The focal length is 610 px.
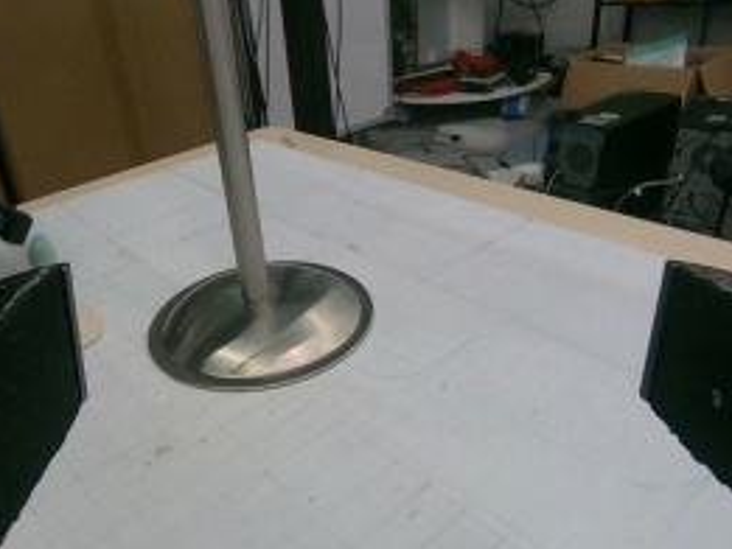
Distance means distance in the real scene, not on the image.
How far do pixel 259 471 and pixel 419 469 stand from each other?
0.240ft

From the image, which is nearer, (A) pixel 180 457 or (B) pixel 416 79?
(A) pixel 180 457

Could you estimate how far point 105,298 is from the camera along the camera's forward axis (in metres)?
0.435

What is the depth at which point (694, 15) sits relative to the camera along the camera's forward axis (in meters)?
3.192

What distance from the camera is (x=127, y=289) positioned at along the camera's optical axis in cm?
44.5

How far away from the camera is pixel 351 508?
0.860ft

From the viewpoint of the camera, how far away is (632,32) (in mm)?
3417

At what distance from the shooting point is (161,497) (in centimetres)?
27.0

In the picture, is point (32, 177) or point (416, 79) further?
point (416, 79)

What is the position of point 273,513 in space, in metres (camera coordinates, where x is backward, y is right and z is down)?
(-0.260, -0.040, 0.103)

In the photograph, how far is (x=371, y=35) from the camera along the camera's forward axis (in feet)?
9.333

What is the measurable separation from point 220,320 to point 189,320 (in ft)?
0.074

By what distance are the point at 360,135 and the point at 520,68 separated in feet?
3.262

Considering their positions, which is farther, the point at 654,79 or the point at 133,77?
the point at 654,79

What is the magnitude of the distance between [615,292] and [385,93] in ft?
9.056

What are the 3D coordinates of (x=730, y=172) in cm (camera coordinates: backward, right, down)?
(-113.9, 63.4, -18.1)

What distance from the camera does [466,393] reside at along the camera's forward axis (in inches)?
12.77
